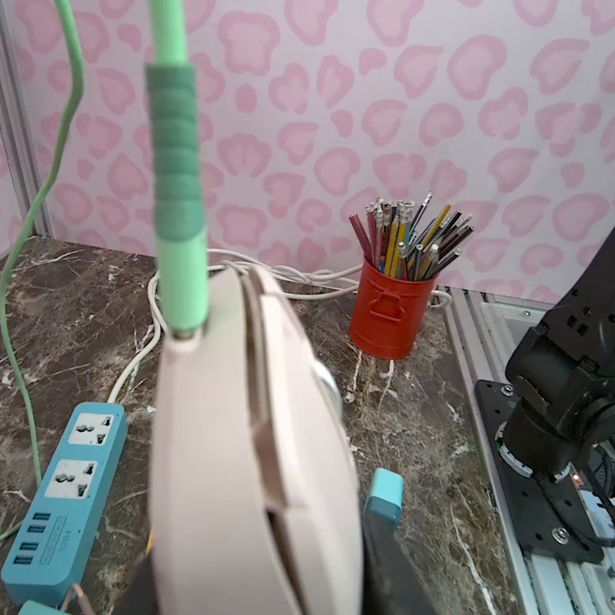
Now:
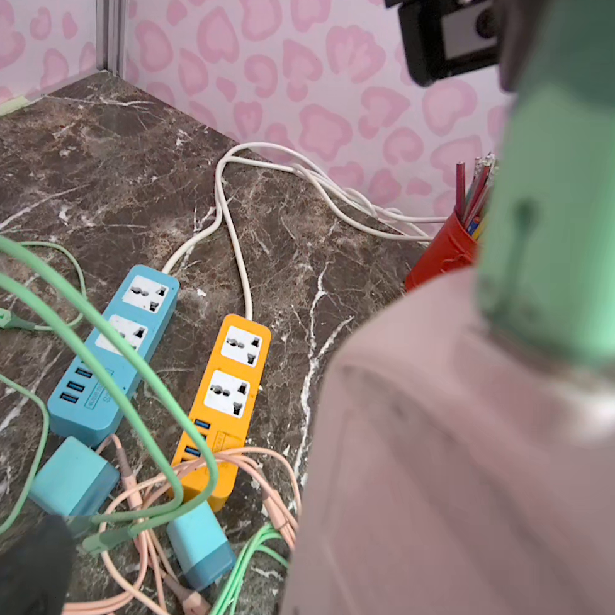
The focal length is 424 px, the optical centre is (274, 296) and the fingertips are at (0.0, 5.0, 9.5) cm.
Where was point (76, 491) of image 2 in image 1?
out of view
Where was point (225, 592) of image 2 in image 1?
out of view
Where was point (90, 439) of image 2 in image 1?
[52, 597]
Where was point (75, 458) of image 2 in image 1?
out of view
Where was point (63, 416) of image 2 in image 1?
[18, 581]
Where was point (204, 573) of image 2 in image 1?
out of view
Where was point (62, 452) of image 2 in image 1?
out of view
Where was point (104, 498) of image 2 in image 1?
out of view
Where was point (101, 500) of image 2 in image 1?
out of view
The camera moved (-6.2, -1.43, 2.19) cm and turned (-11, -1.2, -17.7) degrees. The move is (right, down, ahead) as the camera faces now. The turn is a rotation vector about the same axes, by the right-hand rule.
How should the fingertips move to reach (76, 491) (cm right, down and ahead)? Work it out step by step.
Same point in image 1: out of view, so can't triangulate
Depth ≈ 28.4 cm
Right of the camera ≈ -13.3 cm
Down from the camera ≈ 12.3 cm
Offset = (right, down, depth) - fingertips = (-13.3, 12.3, 28.4) - (0.0, 5.0, 9.5) = (-13.3, 7.3, 18.9) cm
Would closing now pinch that exact spot? no
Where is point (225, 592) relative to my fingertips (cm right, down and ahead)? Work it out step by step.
Same point in image 1: out of view, so can't triangulate
Depth ≈ 27.1 cm
Right of the camera ≈ -3.1 cm
Down from the camera ≈ 17.8 cm
Offset = (right, down, depth) - fingertips = (-3.1, 17.8, 27.1) - (0.0, 5.0, 9.5) = (-3.1, 12.8, 17.6) cm
Would closing now pinch that exact spot? no
